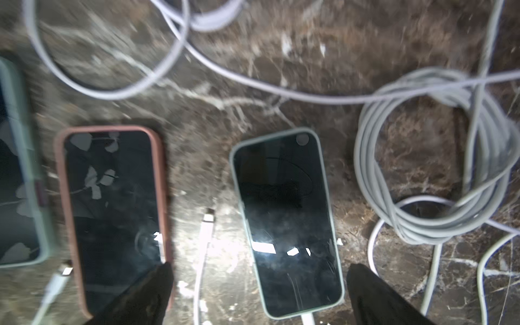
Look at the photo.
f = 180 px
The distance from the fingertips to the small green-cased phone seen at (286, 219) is 0.062m.
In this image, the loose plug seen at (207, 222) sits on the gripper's left.
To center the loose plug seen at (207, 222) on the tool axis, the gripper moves 0.044m to the left and 0.022m down.
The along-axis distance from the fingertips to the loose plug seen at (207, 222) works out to 0.056m.
